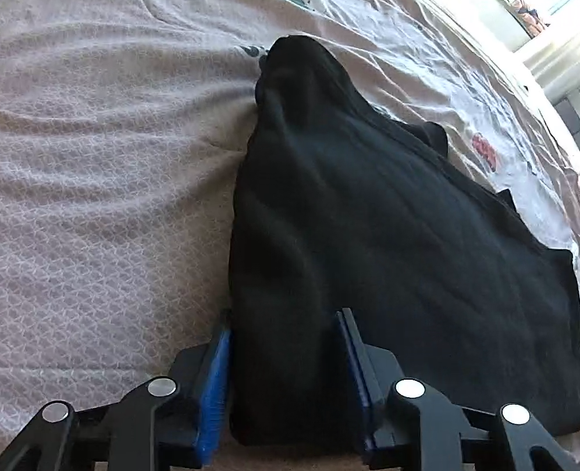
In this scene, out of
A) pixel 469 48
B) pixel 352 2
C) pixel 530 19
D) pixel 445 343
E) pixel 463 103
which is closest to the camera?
pixel 445 343

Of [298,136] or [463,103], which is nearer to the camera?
[298,136]

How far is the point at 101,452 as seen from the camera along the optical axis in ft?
0.200

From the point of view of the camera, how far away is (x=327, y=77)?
192 mm

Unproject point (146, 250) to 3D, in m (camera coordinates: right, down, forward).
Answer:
(-0.054, 0.006, 0.128)

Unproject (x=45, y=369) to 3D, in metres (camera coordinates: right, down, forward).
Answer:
(-0.077, 0.042, 0.088)

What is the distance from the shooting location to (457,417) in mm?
66

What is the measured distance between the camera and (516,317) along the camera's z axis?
225 millimetres

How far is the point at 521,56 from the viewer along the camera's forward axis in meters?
2.131

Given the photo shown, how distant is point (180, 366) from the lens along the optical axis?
0.088 m

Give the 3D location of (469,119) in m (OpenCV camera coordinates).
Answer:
(0.242, -0.155, 0.421)

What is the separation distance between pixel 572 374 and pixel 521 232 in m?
0.153

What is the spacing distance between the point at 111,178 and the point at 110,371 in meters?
0.077

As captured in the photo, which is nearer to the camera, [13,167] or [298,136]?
[13,167]

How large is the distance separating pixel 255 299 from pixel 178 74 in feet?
0.443

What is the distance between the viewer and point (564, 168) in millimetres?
672

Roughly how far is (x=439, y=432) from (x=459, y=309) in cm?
13.3

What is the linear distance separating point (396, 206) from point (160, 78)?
14.3cm

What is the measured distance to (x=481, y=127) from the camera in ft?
1.437

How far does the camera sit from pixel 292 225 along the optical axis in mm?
139

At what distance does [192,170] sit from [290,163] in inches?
1.76

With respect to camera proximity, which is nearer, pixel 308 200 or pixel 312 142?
pixel 308 200

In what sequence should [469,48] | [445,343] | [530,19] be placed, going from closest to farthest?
[445,343], [469,48], [530,19]
